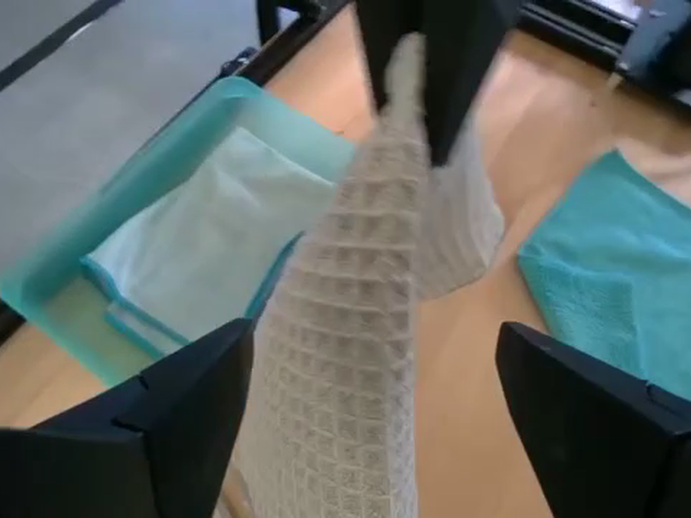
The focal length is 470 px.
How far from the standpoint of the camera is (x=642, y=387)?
2.91 inches

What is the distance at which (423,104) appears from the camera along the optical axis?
108mm

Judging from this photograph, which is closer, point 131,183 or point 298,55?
point 131,183

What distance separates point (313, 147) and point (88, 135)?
133.1 cm

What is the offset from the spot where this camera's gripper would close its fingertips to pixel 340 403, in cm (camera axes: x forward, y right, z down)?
(0.6, -0.9, 1.6)

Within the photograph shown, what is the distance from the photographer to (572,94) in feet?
1.695

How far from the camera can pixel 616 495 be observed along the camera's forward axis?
6.9cm

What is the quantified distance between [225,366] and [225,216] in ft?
1.075

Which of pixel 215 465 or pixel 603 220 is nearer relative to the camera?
pixel 215 465

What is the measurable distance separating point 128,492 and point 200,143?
391 millimetres

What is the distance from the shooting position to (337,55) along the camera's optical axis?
0.514 m

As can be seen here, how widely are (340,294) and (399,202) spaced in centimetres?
2.6

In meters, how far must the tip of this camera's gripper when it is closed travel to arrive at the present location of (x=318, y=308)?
0.017

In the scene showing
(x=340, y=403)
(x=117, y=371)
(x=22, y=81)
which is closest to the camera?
(x=340, y=403)

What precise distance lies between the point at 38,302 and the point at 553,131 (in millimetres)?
502

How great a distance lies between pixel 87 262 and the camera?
35.7cm

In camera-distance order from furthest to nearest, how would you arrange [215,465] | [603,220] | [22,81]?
1. [22,81]
2. [603,220]
3. [215,465]

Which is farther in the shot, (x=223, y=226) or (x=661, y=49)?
(x=661, y=49)

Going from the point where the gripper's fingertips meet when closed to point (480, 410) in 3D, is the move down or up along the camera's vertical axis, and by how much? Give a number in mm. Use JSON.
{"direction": "down", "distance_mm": 99}

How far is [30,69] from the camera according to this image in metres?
1.534

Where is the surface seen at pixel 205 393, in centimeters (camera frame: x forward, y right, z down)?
(7.4, -2.3, 2.2)

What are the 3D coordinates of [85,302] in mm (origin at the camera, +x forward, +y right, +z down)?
(366, -208, 35)

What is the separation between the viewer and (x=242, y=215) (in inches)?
15.68

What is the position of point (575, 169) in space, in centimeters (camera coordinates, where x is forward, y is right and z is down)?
(47.3, 23.2, -9.1)

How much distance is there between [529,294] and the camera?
0.412m

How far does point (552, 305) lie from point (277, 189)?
261mm

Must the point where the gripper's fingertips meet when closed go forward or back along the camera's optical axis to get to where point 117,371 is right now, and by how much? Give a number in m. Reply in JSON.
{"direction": "forward", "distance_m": 0.237}
